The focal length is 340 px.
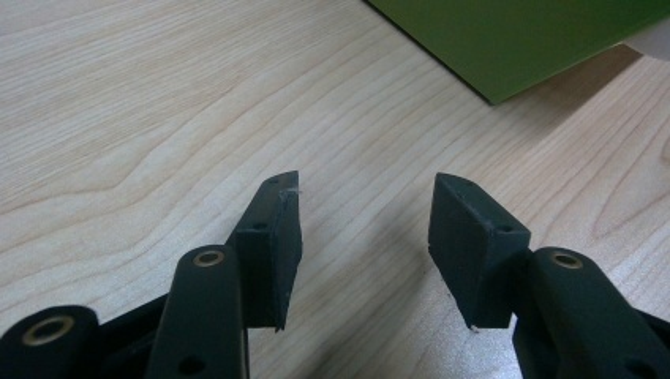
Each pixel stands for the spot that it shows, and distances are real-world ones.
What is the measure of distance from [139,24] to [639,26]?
20.3cm

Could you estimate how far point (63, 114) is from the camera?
0.145 m

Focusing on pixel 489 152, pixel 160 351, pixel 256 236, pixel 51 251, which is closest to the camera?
pixel 160 351

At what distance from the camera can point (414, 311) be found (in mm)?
115

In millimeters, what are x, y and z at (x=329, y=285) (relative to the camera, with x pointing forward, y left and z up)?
(117, 2, -33)

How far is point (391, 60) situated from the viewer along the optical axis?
0.165 meters

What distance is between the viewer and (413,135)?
14.6cm

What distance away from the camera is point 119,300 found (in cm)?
11.2

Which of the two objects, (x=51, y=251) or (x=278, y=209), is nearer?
(x=278, y=209)

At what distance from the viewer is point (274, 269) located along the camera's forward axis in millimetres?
74

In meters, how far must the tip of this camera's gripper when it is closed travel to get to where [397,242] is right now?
0.021

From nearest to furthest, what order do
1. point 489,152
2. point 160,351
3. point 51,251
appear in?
1. point 160,351
2. point 51,251
3. point 489,152

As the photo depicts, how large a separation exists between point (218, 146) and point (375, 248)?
7.5cm

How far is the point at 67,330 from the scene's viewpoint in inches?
2.12

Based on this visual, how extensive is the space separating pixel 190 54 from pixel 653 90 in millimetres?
221

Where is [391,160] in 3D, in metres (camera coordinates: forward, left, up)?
(0.141, -0.023, 0.012)

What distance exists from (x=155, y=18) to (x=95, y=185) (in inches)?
3.78

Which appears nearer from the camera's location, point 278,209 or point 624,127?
point 278,209

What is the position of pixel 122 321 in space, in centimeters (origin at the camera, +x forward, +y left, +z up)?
(6.3, 3.9, -2.4)

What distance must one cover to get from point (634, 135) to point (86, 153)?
233mm

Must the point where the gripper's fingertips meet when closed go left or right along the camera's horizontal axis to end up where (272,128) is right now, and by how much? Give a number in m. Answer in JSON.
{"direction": "left", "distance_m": 0.036}

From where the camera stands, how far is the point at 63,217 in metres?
0.124

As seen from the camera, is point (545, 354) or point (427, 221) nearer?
point (545, 354)

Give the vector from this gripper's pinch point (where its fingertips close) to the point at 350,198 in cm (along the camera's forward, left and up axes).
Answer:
(1.9, 0.4, 0.4)

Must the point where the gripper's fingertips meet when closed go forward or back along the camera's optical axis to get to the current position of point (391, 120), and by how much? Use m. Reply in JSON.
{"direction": "forward", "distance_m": 0.036}

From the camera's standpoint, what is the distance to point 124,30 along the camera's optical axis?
16.8cm

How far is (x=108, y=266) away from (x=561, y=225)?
0.546 feet
